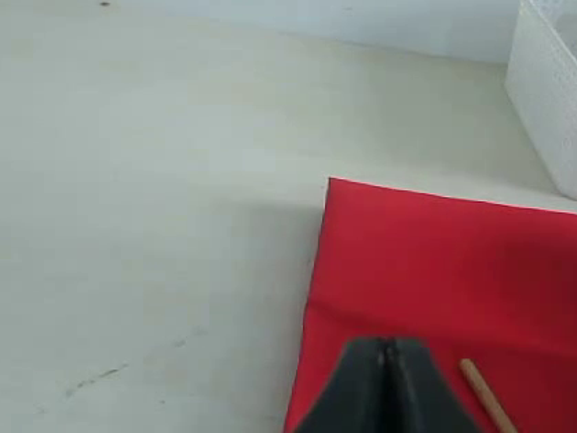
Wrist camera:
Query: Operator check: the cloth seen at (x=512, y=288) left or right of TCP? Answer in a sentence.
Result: It's right for the cloth seen at (x=512, y=288).
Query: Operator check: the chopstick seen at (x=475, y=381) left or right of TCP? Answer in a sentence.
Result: It's right for the chopstick seen at (x=475, y=381).
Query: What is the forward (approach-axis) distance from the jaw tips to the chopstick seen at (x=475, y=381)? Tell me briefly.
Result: About 0.180 m.
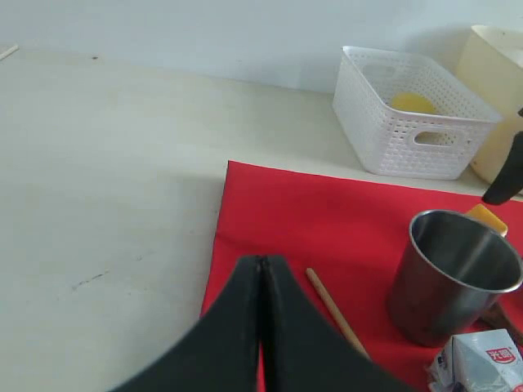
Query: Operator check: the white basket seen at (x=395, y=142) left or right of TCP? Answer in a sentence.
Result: It's right for the white basket seen at (x=395, y=142).
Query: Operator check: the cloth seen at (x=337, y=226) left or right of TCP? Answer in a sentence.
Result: It's right for the cloth seen at (x=337, y=226).
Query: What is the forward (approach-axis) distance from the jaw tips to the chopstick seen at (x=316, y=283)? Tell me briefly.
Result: About 0.178 m.
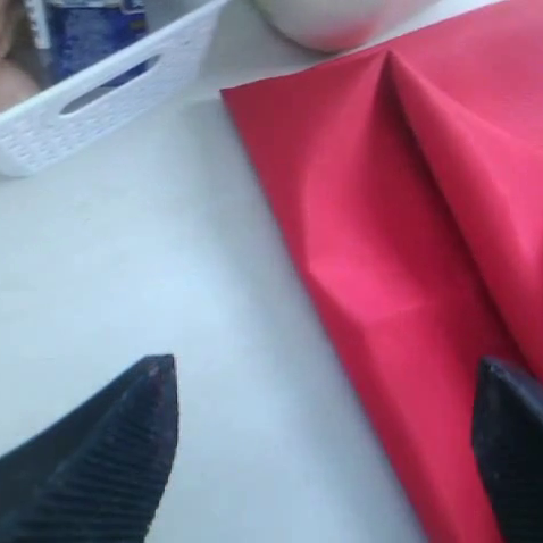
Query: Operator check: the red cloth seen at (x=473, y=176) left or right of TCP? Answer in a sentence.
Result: It's right for the red cloth seen at (x=473, y=176).
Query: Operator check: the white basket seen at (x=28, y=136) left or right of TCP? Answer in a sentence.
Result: It's left for the white basket seen at (x=28, y=136).
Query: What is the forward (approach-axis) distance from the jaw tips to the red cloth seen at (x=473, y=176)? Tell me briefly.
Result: About 0.220 m.
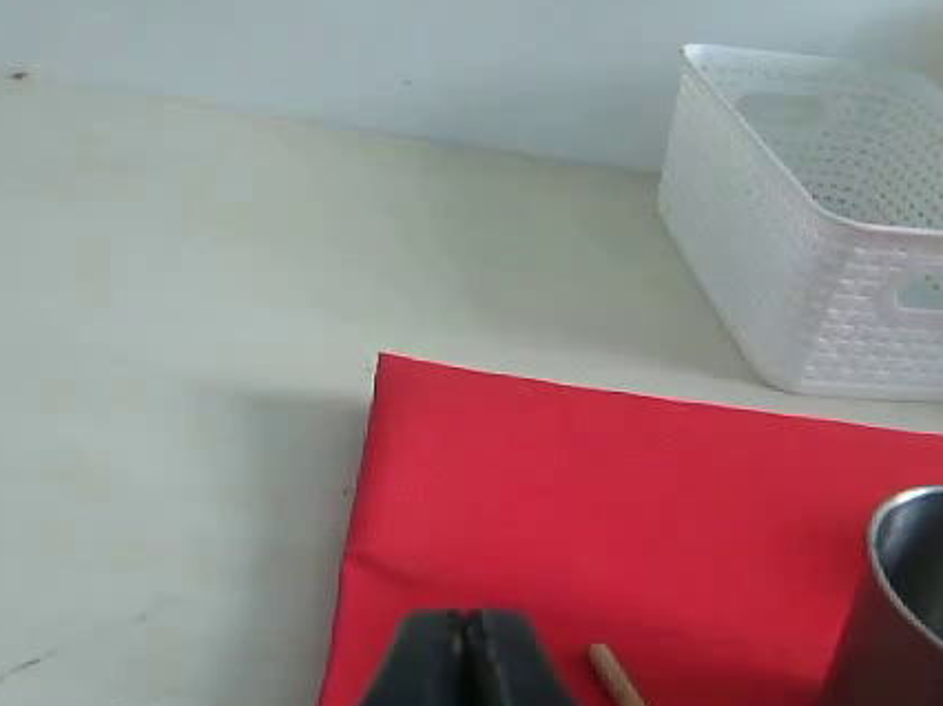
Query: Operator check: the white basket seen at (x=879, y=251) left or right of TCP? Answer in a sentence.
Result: It's right for the white basket seen at (x=879, y=251).
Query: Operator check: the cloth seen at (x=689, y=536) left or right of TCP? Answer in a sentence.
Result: It's right for the cloth seen at (x=689, y=536).
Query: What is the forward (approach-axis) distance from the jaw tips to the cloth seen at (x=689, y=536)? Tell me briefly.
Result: About 0.246 m.
